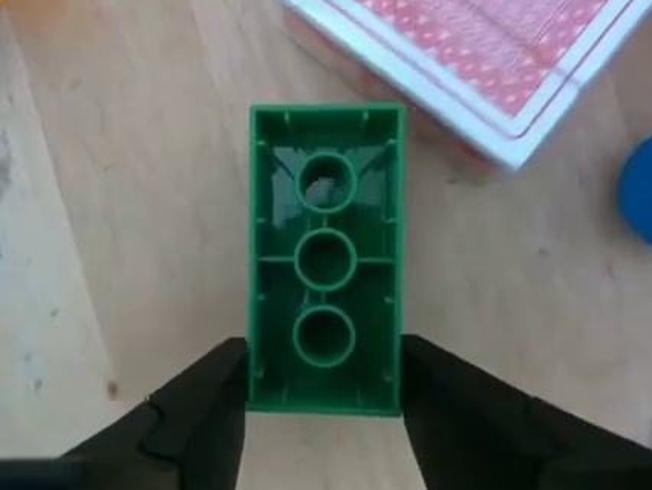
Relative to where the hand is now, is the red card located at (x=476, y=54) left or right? right
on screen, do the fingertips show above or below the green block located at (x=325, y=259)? below
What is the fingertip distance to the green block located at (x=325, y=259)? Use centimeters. approximately 2 centimeters
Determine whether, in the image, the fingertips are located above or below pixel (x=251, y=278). below
